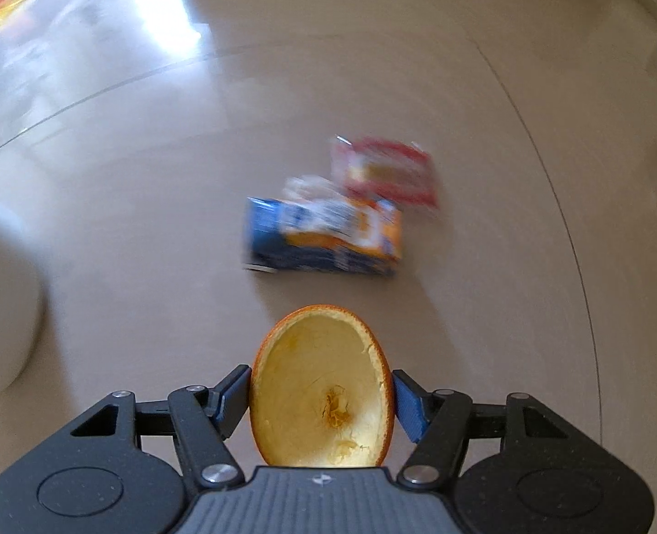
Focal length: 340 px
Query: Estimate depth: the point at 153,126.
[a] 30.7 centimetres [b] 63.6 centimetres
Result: [a] 30.7 centimetres
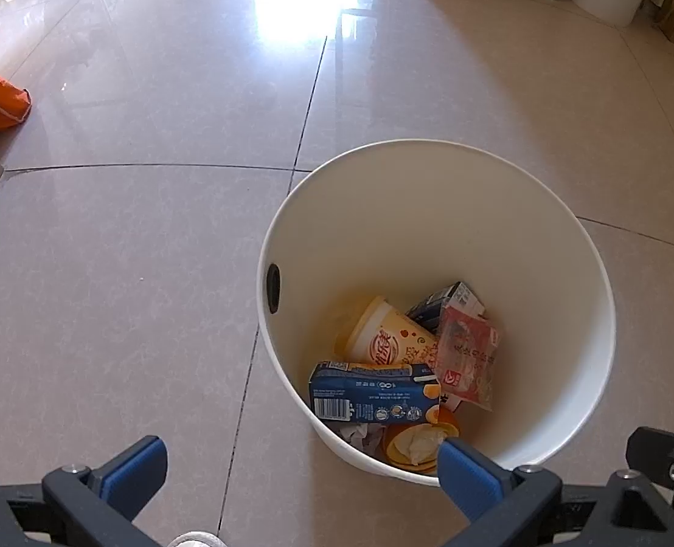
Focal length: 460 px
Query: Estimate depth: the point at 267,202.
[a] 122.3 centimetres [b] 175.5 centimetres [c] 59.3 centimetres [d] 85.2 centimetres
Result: [c] 59.3 centimetres
